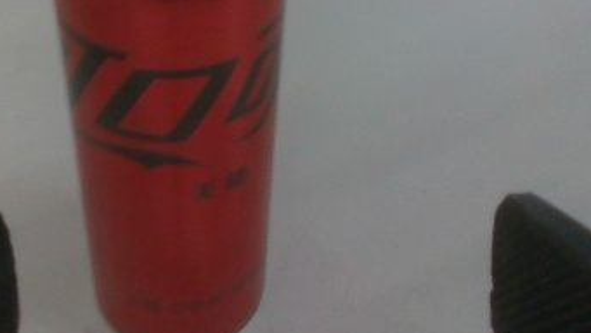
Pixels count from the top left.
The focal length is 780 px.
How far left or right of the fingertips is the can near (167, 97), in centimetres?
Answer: 1.9 centimetres left
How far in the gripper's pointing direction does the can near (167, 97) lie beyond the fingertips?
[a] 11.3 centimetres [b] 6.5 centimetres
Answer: b
